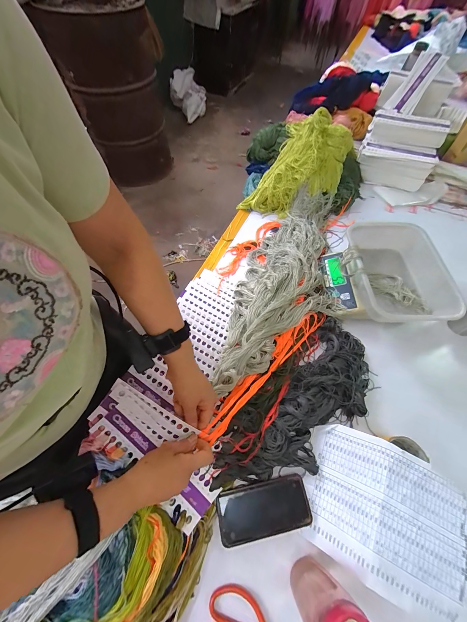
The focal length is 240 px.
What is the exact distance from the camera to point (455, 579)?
1.207 feet

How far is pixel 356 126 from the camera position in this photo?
3.302 ft

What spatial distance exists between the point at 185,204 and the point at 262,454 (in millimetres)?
1788

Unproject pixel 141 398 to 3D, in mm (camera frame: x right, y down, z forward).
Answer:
(-159, 150, 420)

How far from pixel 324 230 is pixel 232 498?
766mm

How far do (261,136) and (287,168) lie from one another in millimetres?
182

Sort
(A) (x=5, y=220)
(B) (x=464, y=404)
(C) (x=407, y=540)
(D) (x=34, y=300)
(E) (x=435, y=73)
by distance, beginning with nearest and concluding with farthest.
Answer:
1. (A) (x=5, y=220)
2. (D) (x=34, y=300)
3. (C) (x=407, y=540)
4. (B) (x=464, y=404)
5. (E) (x=435, y=73)

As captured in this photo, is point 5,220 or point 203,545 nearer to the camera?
point 5,220

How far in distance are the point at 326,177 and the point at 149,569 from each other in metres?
1.03

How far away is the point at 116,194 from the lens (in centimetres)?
30.9

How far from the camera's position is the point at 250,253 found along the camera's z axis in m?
0.74

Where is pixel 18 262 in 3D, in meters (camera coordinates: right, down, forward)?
(-0.156, -0.035, 0.177)

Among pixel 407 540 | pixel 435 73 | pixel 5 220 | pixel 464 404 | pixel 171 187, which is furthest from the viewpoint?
pixel 171 187

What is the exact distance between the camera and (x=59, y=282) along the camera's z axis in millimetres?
206

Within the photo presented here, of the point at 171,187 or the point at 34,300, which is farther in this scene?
the point at 171,187

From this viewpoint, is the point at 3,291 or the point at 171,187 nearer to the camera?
the point at 3,291

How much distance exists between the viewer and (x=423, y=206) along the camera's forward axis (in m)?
0.88

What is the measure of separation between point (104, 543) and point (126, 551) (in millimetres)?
36

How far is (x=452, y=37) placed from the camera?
47.80 inches

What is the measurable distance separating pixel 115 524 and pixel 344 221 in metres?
0.96

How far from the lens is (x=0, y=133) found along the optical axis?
0.508ft

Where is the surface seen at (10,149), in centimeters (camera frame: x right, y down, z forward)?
(-14.8, -10.7, 16.2)

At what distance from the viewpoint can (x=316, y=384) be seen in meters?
0.54
